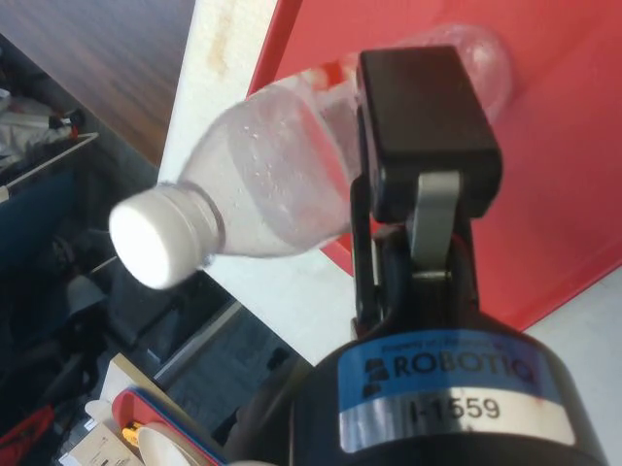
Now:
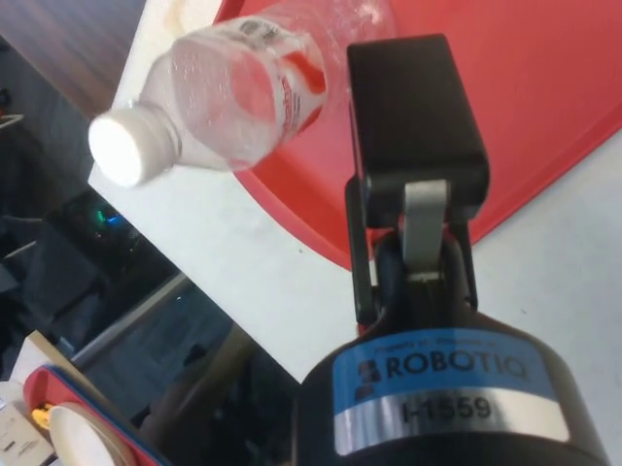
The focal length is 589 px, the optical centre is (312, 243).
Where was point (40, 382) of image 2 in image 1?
[126, 403]
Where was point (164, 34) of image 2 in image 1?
[209, 73]
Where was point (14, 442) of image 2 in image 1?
[107, 460]
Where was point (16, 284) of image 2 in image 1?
[103, 297]
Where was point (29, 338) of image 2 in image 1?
[114, 361]
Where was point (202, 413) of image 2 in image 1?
[287, 420]
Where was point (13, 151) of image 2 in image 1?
[92, 169]
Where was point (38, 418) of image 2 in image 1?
[128, 437]
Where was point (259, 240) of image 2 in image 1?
[326, 280]
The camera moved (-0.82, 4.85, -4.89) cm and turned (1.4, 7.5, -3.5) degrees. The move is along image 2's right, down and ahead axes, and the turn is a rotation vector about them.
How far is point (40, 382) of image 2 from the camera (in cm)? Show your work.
Same point in image 1: (126, 403)
Lens distortion: small
With the camera's turn undone = (126, 403) rotated by (-1.4, -7.5, 3.5) degrees = (25, 413)
Shift in y = 413 - 382 = 31 px
Pixels from centre = 413 - 243 = 170 px
Depth = (focal length × move down - pixels from centre × move ahead) / shift = (589 × 4.85 - 170 × (-4.89)) / 31 = (2856.65 - (-831.3)) / 31 = 3687.95 / 31 = 119.0 cm
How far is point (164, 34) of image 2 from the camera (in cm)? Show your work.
Same point in image 1: (209, 73)
Lens distortion: small
With the camera's turn undone = (209, 73) rotated by (-1.4, -7.5, 3.5) degrees = (139, 75)
Shift in y = 75 - 34 = 41 px
Pixels from centre = 75 - 243 = -168 px
Depth = (focal length × move down - pixels from centre × move ahead) / shift = (589 × 4.85 - (-168) × (-4.89)) / 41 = (2856.65 - 821.52) / 41 = 2035.13 / 41 = 49.6 cm
